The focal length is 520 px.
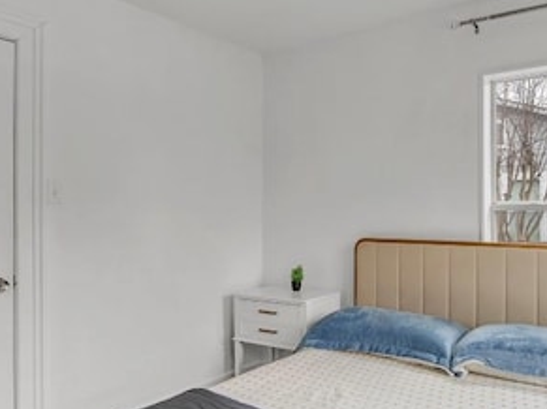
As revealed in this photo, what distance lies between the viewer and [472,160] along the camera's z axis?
2918 mm

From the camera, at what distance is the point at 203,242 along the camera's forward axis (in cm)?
346

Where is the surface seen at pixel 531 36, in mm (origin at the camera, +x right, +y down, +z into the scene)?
(1372, -886, 2747)

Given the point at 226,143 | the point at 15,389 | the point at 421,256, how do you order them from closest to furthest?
the point at 15,389 → the point at 421,256 → the point at 226,143

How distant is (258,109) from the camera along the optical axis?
3905 millimetres

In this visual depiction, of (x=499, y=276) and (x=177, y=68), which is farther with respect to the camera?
(x=177, y=68)

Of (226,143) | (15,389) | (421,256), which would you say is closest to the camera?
(15,389)

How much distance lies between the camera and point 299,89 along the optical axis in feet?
12.2

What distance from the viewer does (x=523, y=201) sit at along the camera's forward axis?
284 centimetres

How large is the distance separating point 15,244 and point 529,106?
276 cm

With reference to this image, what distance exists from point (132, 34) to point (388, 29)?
1.53 meters

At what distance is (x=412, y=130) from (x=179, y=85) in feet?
4.80

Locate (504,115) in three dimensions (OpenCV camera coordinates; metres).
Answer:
(1.33, -0.51, 2.95)

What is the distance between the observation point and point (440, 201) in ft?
9.97

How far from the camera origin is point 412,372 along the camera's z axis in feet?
7.55

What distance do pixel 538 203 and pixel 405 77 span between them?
3.58ft

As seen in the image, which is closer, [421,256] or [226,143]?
[421,256]

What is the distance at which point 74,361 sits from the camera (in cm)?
274

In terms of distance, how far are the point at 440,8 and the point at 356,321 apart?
73.7 inches

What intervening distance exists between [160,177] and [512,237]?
6.81 ft

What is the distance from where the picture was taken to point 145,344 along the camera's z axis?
310 centimetres

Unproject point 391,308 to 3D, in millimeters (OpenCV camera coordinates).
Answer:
(721, 635, 3088)
